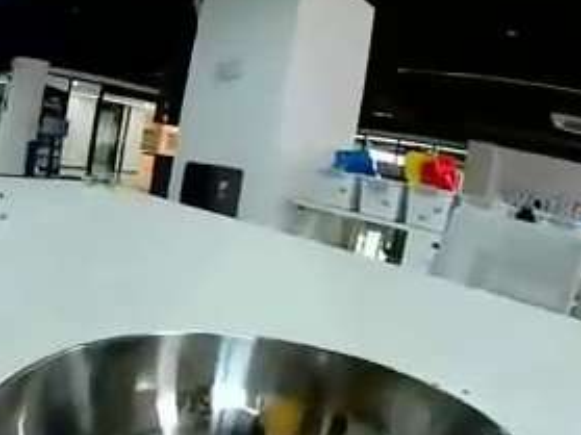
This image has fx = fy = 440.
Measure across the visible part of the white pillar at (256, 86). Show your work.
True size ~ 139.3 cm
Edges: (190, 74), (358, 106)
Apparent size = sqrt((358 - 190)**2 + (106 - 74)**2) = 171 px
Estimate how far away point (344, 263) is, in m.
0.96
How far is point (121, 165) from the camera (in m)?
5.64
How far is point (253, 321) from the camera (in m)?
0.51
